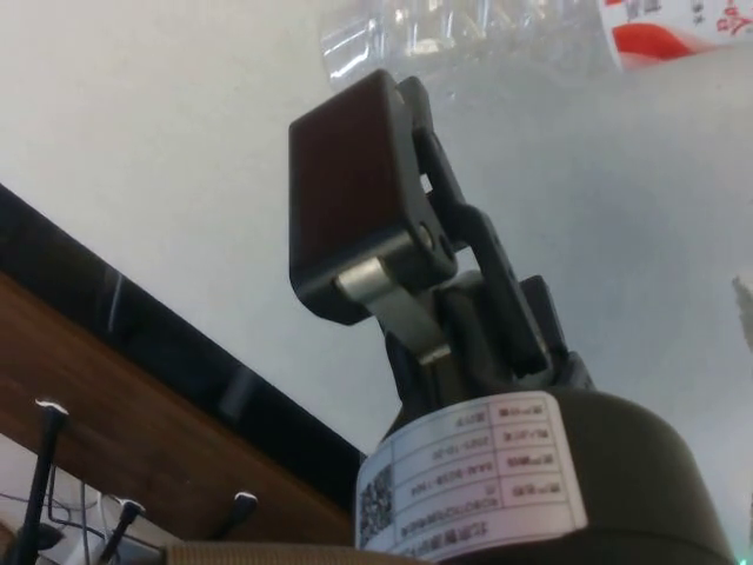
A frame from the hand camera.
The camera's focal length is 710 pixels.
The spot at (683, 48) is 5.8 cm above the work surface.
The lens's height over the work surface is 28.9 cm.
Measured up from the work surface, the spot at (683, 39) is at 5.9 cm.
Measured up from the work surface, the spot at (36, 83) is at 0.0 cm.
